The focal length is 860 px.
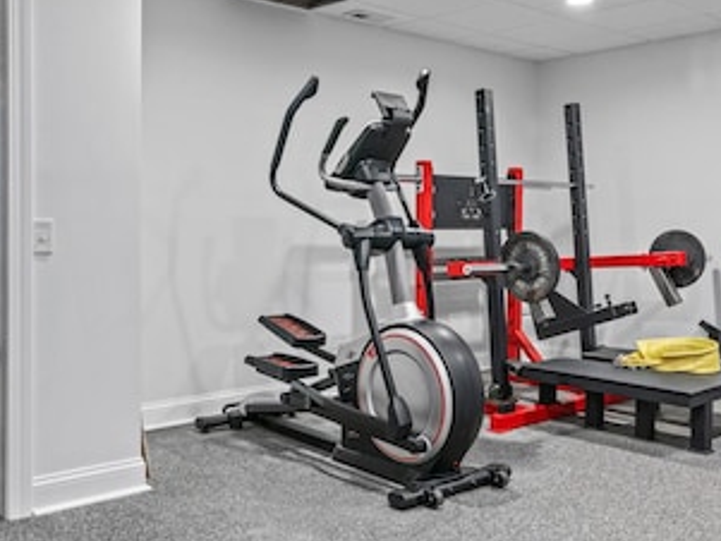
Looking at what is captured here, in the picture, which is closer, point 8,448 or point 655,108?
point 8,448

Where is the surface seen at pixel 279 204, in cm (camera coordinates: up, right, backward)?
(42, -50, -560)

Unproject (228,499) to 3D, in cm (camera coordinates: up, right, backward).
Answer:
(-96, -53, -375)

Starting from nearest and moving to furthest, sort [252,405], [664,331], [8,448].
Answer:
1. [8,448]
2. [252,405]
3. [664,331]

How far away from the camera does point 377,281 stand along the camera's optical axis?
6.18 metres

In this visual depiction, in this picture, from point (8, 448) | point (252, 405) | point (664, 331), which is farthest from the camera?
point (664, 331)

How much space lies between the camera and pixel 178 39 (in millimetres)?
5144

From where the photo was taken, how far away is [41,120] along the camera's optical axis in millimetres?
3551

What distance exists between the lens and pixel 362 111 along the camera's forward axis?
5960 millimetres

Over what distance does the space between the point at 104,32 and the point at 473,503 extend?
2446 millimetres

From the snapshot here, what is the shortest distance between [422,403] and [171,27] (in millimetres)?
2770

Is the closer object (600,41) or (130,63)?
(130,63)

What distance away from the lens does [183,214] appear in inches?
206

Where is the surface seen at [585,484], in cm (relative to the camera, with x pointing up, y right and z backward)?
(-96, 101, -375)

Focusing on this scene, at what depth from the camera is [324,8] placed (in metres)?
5.51

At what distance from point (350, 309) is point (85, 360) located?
246cm

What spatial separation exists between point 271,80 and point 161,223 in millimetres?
1157

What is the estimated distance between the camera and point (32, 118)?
3.52 meters

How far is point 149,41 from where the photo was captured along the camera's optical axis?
16.6 ft

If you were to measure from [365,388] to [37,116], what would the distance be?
70.1 inches

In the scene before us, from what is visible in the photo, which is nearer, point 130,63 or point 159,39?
point 130,63

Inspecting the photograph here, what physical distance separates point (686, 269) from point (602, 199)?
1.35 metres

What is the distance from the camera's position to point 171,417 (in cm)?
518
